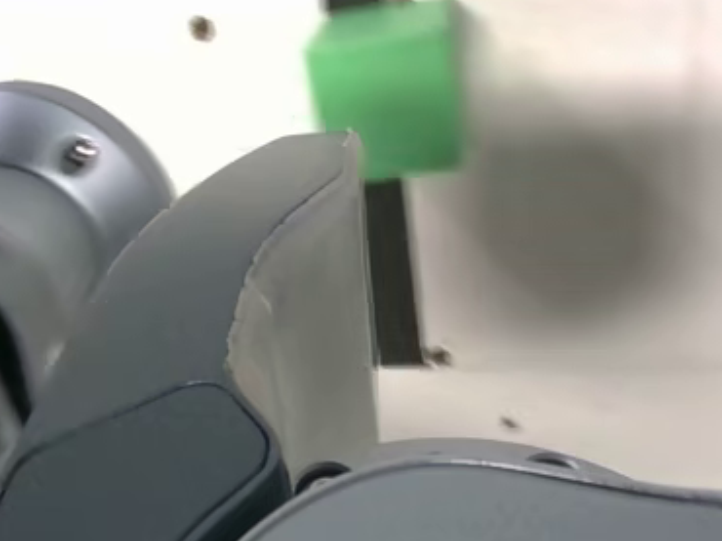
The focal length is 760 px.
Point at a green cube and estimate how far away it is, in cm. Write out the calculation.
Position in the image: (381, 61)
Edge pixels: (313, 97), (459, 84)
Size in pixels = √((459 − 313)² + (97 − 84)²) = 147 px
True size ≈ 4.0 cm
Depth = focal length × true size ÷ size in pixels = 760 × 4.0 ÷ 147 = 20.7 cm
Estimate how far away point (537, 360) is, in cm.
29.1
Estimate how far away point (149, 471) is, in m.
0.07
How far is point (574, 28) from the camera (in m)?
0.23
